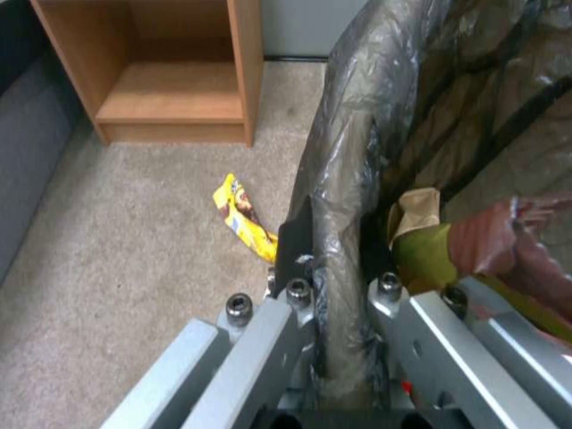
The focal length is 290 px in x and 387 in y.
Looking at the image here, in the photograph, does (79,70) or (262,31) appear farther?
(262,31)

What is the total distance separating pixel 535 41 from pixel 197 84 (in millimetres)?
752

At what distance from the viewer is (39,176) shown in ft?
2.182

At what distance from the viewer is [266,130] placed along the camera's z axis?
0.785 metres

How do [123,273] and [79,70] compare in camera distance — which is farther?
[79,70]

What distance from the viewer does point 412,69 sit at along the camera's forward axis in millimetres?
122

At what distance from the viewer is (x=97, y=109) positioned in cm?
72.3

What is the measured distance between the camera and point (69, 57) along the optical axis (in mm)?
636

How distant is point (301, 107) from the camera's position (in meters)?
0.831

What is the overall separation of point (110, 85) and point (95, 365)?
540mm

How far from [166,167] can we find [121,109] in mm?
160

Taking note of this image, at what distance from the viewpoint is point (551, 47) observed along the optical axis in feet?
0.482

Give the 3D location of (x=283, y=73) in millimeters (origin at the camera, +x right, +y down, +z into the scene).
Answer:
(-8, -327, 913)

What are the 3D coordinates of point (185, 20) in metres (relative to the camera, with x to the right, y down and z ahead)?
(-0.298, -0.435, 0.872)

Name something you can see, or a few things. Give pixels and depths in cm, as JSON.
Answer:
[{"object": "yellow snack wrapper", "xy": [246, 216], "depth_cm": 60.0}]

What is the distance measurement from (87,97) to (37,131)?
0.118 m

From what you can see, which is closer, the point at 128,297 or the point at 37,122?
the point at 128,297

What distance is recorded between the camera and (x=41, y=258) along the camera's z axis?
0.596 m
